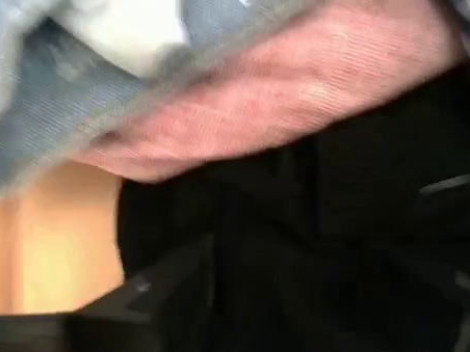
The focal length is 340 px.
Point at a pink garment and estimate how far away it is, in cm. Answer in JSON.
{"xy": [370, 46], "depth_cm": 8.6}
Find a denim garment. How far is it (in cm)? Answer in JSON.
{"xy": [25, 95], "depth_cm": 7.8}
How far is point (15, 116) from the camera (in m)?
0.079
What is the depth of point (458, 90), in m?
0.094
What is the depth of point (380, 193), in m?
0.087
